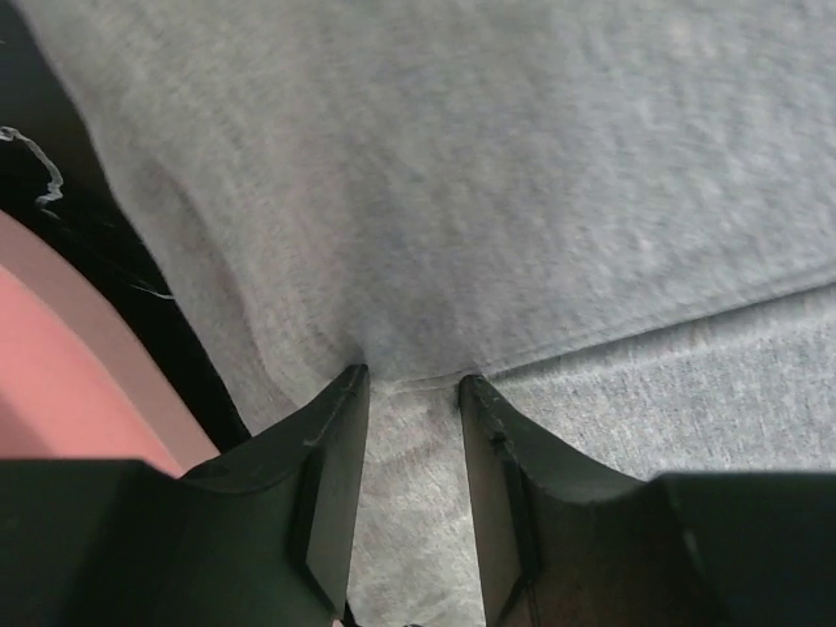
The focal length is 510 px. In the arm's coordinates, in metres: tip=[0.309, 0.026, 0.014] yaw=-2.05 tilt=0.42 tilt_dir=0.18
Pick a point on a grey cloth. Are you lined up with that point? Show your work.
Grey cloth: pixel (431, 190)
Where the gripper would land: (415, 380)
Gap right in the picture: about 0.003 m
Gap up in the picture: about 0.057 m
Picture right, in the arm's axes = (cos(yaw), sin(yaw)) = (cos(-2.05), sin(-2.05)) = (-0.461, -0.887)
Picture up, in the arm's axes = (-sin(yaw), cos(yaw)) = (0.887, -0.461)
Move = gap right * picture right + gap up * picture up = 0.003 * (-0.461, -0.887) + 0.057 * (0.887, -0.461) = (0.049, -0.029) m
Target = tip + move = (0.309, 0.026) + (0.049, -0.029) = (0.358, -0.003) m
Length of the move = sqrt(0.049^2 + (-0.029)^2) = 0.057 m
Lined up (within 0.02 m)? 0.057 >= 0.02, so no
